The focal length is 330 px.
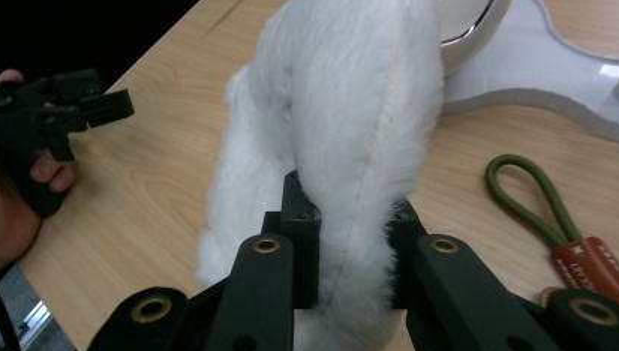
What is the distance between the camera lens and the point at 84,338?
0.793 ft

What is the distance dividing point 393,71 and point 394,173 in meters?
0.02

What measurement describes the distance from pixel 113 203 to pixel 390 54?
314 mm

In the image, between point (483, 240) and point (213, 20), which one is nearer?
point (483, 240)

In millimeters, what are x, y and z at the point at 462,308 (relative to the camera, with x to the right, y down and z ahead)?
(25, 22, 53)

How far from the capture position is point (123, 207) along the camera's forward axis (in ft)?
0.98

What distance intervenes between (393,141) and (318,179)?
0.069ft

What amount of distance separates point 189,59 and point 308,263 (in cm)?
38.4

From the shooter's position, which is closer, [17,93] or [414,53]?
[414,53]

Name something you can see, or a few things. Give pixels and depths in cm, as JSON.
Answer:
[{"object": "brown leather tag", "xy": [586, 267], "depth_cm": 16.8}, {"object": "fur", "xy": [345, 110], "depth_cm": 7.7}]

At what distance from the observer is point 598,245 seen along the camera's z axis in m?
0.17

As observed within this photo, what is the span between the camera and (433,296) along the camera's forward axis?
63 mm

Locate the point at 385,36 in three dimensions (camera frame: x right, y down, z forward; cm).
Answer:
(1.7, -3.1, 7.3)

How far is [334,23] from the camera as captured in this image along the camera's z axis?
0.263ft

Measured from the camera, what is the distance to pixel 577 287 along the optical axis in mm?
171

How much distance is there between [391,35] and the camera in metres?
0.07

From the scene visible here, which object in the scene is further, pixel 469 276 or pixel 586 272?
pixel 586 272

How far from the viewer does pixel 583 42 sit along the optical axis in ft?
0.83
